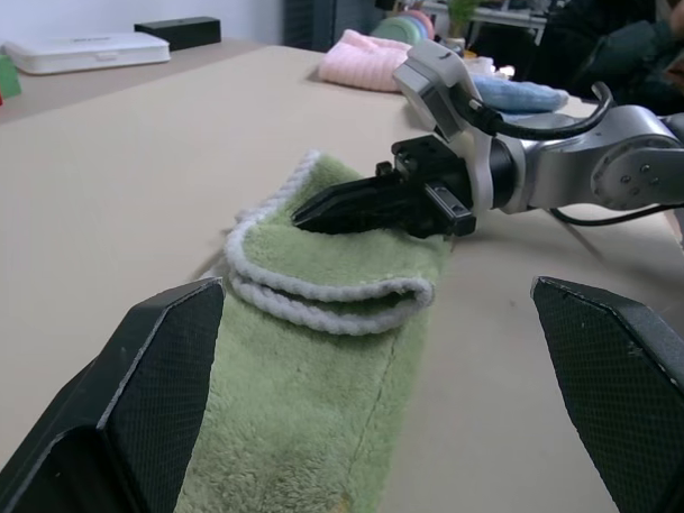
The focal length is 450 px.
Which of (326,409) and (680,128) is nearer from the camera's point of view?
(326,409)

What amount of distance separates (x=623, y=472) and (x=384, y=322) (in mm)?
133

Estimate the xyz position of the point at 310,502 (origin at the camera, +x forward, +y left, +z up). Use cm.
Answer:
(14.2, 1.0, -8.0)

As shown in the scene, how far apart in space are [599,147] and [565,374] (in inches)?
8.69

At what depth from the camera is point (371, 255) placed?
0.807 feet

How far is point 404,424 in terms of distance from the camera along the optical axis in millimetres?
173

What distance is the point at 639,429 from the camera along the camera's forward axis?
0.066 metres

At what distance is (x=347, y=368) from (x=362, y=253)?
0.075m

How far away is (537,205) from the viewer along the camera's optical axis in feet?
0.961

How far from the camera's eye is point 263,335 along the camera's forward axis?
0.199 metres

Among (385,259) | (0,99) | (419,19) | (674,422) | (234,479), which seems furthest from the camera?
(419,19)

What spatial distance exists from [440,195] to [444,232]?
0.027 metres

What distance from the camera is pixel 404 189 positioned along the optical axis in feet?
0.858

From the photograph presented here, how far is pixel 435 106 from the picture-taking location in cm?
23.2

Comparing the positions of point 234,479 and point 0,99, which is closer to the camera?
point 234,479

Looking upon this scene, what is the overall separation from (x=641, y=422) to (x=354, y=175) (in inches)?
10.02

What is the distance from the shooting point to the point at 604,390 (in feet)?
0.246

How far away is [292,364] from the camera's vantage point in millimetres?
190

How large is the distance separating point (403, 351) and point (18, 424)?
154 mm

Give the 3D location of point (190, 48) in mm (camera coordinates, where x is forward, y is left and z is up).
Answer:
(757, 263, 362)

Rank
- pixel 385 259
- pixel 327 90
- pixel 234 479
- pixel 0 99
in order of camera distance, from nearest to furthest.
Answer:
1. pixel 234 479
2. pixel 385 259
3. pixel 0 99
4. pixel 327 90

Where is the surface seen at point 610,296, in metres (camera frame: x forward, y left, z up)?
(0.080, -0.049, -0.007)

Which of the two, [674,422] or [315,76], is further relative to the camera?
[315,76]
